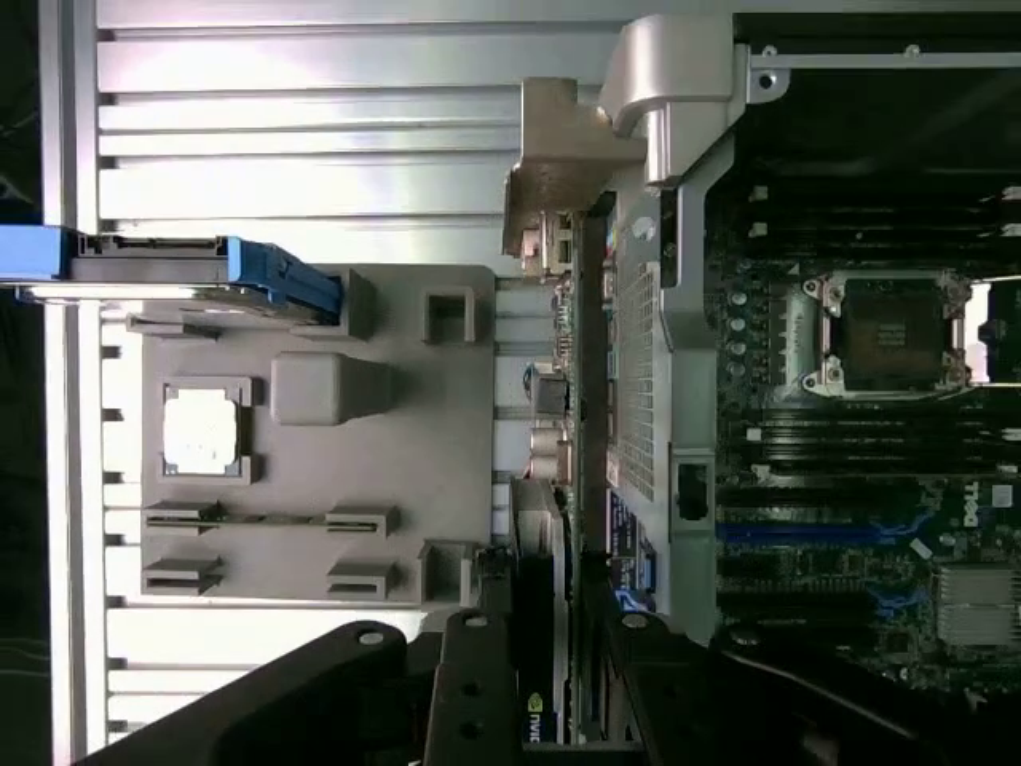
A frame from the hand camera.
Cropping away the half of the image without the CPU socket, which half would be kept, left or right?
Right
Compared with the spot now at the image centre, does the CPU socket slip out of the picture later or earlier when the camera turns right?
Later
